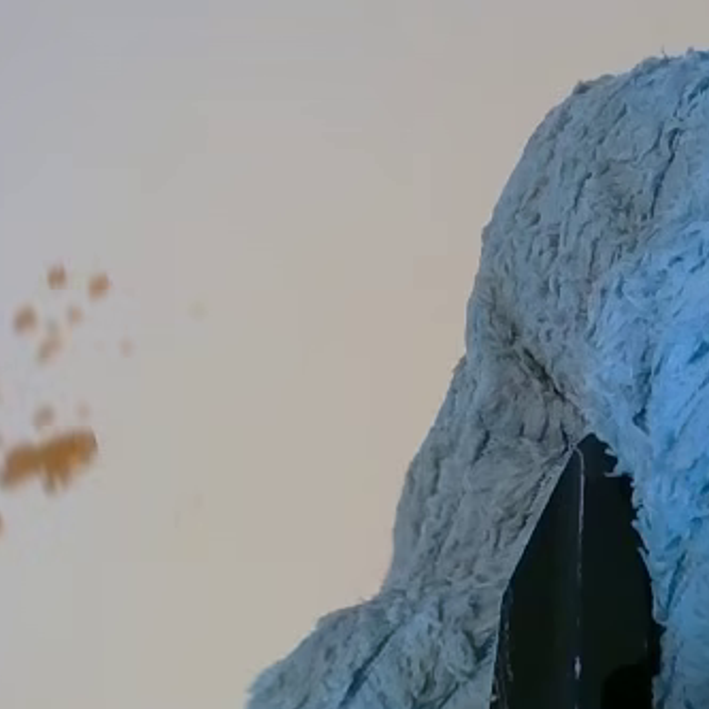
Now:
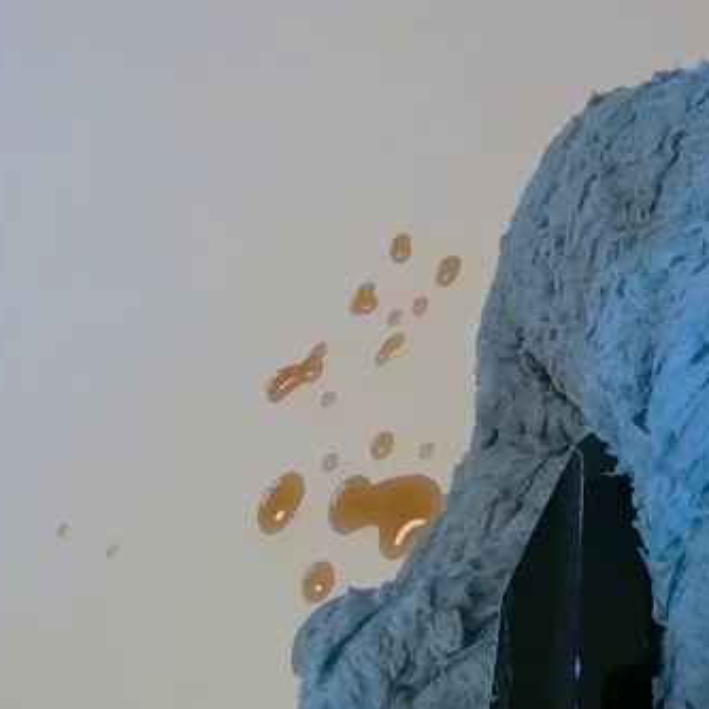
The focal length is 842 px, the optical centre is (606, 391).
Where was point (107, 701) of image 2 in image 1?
out of view
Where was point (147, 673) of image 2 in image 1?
out of view
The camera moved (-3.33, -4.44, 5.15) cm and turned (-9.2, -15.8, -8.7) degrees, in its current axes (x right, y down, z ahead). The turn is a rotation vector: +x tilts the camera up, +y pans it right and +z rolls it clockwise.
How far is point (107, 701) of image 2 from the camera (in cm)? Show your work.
Match in image 1: out of view, so can't triangulate
Depth by eye ≈ 19.2 cm
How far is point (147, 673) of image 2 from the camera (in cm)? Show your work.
Match in image 1: out of view, so can't triangulate
Depth by eye ≈ 19.0 cm
